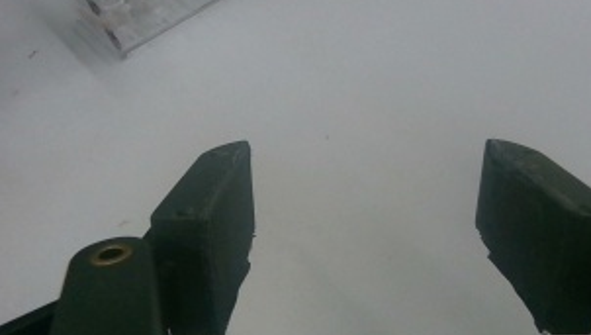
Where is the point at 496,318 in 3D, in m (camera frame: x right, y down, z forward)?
(0.080, 0.060, 0.162)

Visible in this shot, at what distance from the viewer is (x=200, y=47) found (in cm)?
30.0

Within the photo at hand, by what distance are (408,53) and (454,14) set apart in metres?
0.051

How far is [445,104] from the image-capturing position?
9.18 inches

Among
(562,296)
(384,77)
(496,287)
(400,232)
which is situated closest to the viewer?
(562,296)

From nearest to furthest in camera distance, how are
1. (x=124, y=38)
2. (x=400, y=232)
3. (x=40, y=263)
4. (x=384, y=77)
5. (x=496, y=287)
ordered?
(x=496, y=287), (x=400, y=232), (x=40, y=263), (x=384, y=77), (x=124, y=38)

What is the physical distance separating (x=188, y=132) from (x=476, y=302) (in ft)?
0.580

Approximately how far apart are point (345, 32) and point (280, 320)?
0.193m

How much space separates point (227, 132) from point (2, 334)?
7.34 inches

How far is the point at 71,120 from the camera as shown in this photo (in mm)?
275

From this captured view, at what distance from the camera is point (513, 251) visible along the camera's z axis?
0.277 ft

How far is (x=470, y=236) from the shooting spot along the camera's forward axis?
0.604 feet

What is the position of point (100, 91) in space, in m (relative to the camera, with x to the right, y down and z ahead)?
(-0.124, -0.049, 0.288)

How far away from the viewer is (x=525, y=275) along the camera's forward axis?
0.264 ft

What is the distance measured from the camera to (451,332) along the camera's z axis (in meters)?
0.162

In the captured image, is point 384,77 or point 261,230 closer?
point 261,230

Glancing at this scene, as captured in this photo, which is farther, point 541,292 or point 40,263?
point 40,263

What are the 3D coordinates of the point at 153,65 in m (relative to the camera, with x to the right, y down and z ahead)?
(-0.094, -0.068, 0.296)

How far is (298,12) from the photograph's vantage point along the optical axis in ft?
1.010

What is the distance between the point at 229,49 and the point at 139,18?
66 millimetres

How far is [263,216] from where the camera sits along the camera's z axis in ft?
0.687

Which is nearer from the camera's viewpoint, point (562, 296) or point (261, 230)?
point (562, 296)

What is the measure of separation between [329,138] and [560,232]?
0.550ft
